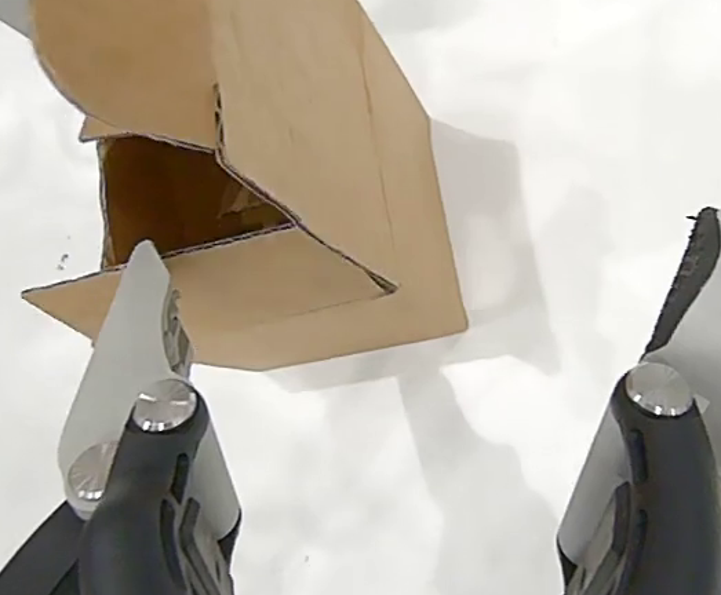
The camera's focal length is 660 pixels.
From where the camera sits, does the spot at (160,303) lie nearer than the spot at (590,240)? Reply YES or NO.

YES.

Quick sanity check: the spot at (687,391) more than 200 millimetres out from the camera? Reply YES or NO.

NO.

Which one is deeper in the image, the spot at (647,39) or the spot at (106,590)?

The spot at (647,39).

